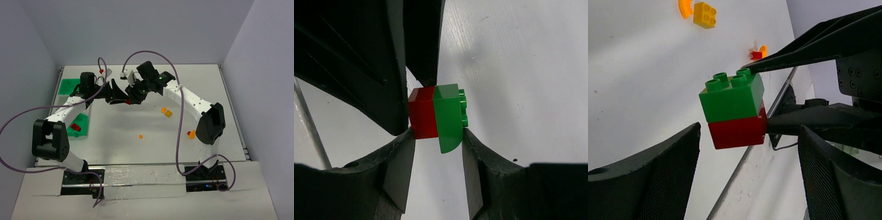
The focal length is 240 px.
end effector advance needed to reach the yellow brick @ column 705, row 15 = 25.6 centimetres
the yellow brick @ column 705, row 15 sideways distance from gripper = 8.0 centimetres left
